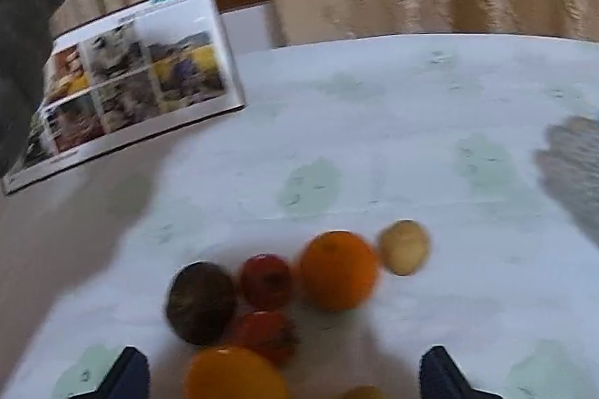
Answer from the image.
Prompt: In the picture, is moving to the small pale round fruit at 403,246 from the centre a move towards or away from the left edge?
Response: away from

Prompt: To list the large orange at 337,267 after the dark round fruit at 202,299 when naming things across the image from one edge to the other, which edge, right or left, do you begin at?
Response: left

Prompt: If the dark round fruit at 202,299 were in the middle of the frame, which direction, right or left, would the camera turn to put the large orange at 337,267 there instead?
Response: right

